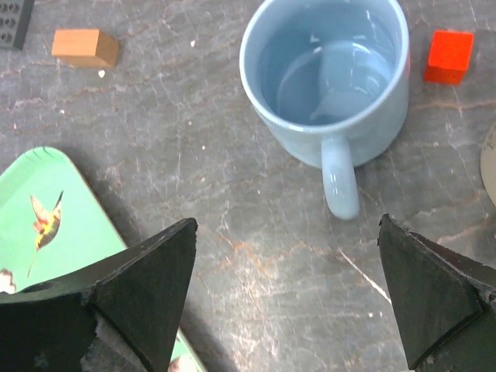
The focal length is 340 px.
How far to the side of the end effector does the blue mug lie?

Right: 2.8cm.

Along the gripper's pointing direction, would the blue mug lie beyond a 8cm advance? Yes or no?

Yes.

